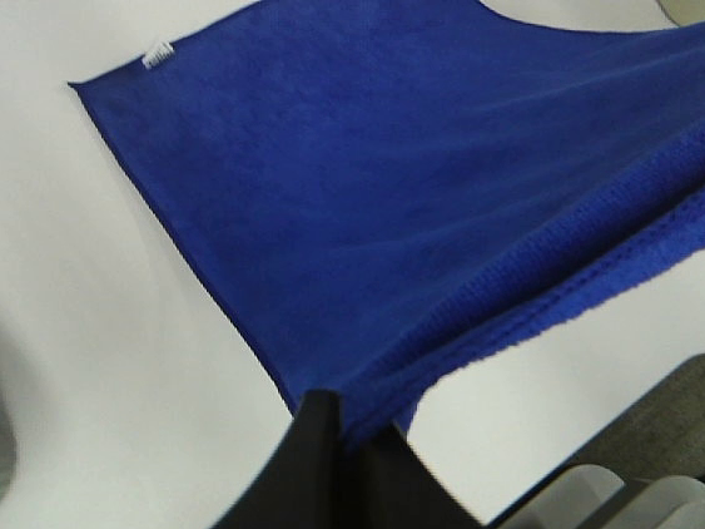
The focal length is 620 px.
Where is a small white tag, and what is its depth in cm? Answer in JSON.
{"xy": [162, 50], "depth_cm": 49.1}
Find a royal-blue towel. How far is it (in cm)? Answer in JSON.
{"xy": [334, 207], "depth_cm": 46.2}
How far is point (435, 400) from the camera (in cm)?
45.9
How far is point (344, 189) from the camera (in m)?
0.468
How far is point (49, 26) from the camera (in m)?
0.481
